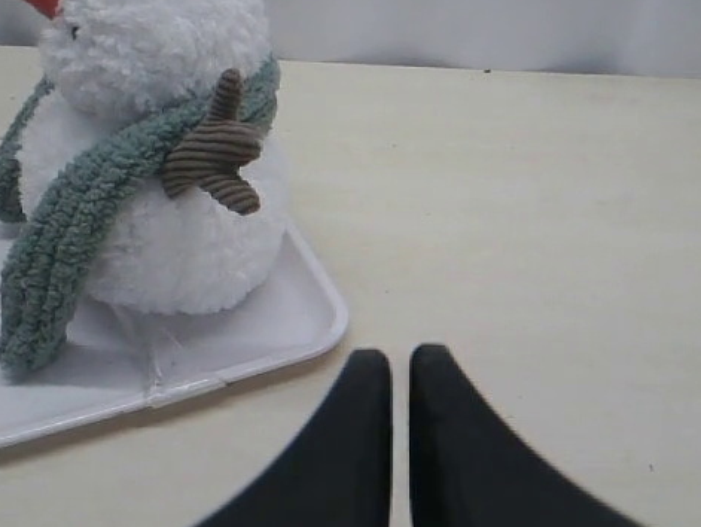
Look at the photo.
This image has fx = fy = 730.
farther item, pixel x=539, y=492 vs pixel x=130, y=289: pixel x=130, y=289
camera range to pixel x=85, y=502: 310 mm
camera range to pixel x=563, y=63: 718 mm
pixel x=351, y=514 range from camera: 69 mm
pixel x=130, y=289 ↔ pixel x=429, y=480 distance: 275 mm
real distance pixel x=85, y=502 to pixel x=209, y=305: 104 mm
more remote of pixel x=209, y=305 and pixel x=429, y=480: pixel x=209, y=305
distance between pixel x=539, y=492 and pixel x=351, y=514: 19 mm
